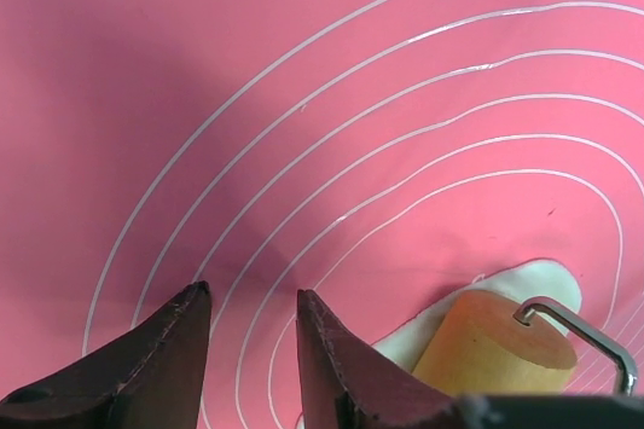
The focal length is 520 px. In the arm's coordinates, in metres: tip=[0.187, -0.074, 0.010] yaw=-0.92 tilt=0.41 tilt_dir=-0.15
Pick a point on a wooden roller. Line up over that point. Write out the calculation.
Wooden roller: pixel (489, 355)
Where the gripper would land: (245, 286)
Offset right in the image ≈ 0.068 m
Offset up in the image ≈ -0.019 m
Image right, in the arm's axes = (cos(yaw), sin(yaw)) = (cos(-0.92), sin(-0.92)) = (0.606, -0.796)
Image up, in the arm's axes = (-sin(yaw), cos(yaw)) = (0.796, 0.606)
Move = offset right × image right + offset up × image up = 0.068 × (0.606, -0.796) + (-0.019) × (0.796, 0.606) = (0.026, -0.066) m
Target = tip + move = (0.187, -0.074) + (0.026, -0.066) = (0.213, -0.140) m
Length of the move = √(0.026² + (-0.066)²) = 0.071 m
Already lined up (within 0.02 m)? 0.071 ≥ 0.02, so no
